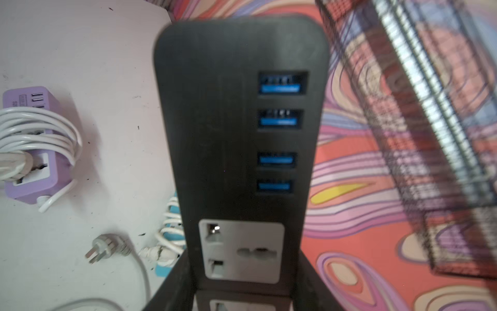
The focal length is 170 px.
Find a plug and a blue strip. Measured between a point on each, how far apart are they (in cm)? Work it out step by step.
Plug: pixel (109, 244), depth ≈ 26.5 cm
Blue strip: pixel (266, 87), depth ≈ 5.0 cm
Difference across the image ≈ 25.2 cm
Depth difference = 26.5 − 5.0 = 21.5 cm
Straight-line distance = √(difference across the image² + depth difference²) = √(25.2² + 21.5²) = 33.1 cm
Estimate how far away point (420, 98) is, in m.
0.282
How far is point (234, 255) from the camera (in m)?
0.072
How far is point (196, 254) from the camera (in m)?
0.074
